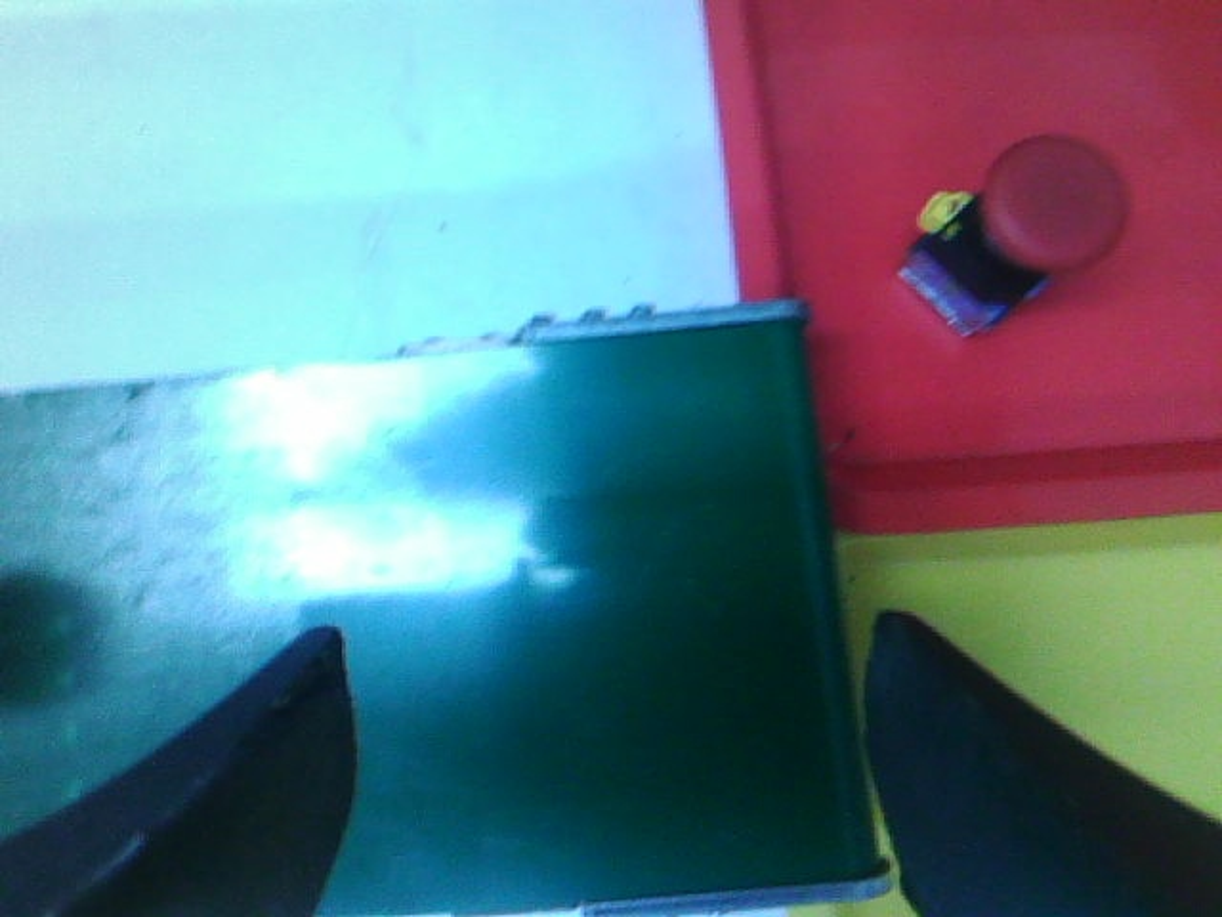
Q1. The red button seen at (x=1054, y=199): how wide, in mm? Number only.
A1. 37

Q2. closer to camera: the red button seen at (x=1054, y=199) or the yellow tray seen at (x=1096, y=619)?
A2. red button

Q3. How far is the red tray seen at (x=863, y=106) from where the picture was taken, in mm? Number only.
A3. 335

